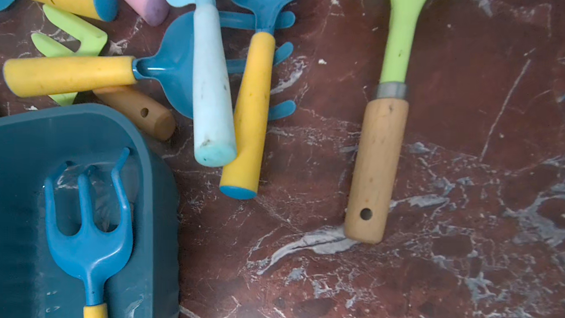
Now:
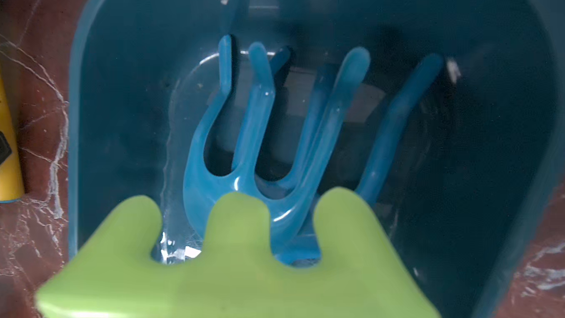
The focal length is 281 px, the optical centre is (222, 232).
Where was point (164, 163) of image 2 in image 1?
[36, 240]
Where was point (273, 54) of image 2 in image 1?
[88, 167]
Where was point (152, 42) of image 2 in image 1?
[11, 170]
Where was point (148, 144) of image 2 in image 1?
[20, 228]
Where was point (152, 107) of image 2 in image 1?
[22, 205]
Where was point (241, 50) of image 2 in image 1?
[73, 167]
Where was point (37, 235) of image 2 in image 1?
out of view
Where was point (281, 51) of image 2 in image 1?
[90, 165]
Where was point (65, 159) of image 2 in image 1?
out of view
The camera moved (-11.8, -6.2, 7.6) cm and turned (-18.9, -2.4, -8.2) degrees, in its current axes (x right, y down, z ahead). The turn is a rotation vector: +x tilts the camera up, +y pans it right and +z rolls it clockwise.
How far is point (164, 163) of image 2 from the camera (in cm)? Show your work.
Same point in image 1: (36, 240)
Lens distortion: small
Corrected for the turn = (36, 240) rotated by (18.9, 2.4, 8.2) degrees = (49, 118)
Disparity in x = 49 - 164 = -115 px
Pixels from centre = 49 - 222 = -173 px
Depth = (focal length × move right - pixels from centre × move ahead) / disparity = (281 × (-11.8) - (-173) × 7.6) / (-115) = (-3315.8 - (-1314.8)) / (-115) = -2001 / (-115) = 17.4 cm
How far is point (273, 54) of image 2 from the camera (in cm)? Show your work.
Same point in image 1: (88, 167)
Lens distortion: small, but non-square pixels can throw off triangulation
Depth by eye ≈ 14.0 cm
